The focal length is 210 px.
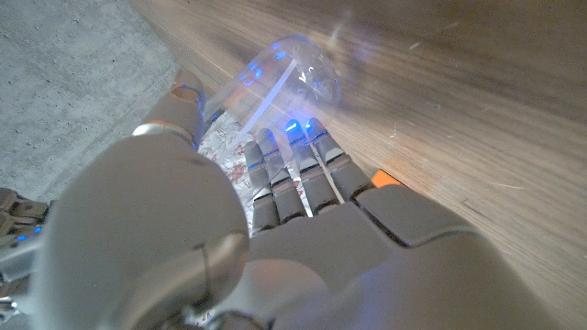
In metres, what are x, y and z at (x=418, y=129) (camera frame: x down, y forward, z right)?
(-0.025, 0.141, 0.089)

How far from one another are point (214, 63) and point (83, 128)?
60.7 centimetres

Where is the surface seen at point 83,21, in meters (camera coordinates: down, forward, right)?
(-0.372, 0.561, -0.561)

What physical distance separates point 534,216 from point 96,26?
0.921m

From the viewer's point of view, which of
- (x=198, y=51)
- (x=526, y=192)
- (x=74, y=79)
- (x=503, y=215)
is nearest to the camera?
(x=526, y=192)

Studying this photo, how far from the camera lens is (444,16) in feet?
0.279

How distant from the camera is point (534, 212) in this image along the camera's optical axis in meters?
0.123

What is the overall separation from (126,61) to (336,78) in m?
0.801

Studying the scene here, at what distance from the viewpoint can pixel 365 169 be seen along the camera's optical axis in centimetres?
25.3

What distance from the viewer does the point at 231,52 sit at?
0.956 ft

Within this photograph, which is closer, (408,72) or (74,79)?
(408,72)

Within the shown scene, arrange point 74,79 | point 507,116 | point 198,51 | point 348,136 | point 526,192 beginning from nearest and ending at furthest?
point 507,116 < point 526,192 < point 348,136 < point 198,51 < point 74,79

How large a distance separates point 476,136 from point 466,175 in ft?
0.125

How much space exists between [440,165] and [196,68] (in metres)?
0.636

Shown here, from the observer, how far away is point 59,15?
0.531m

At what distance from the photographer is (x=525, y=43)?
2.91 inches

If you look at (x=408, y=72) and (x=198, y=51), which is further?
(x=198, y=51)

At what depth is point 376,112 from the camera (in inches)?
6.29

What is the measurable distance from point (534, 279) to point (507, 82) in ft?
0.596

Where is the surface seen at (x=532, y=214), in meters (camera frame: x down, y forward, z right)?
(0.025, 0.125, 0.148)

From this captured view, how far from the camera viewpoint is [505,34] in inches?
2.98

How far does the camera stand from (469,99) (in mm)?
102

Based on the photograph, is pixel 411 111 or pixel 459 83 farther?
pixel 411 111
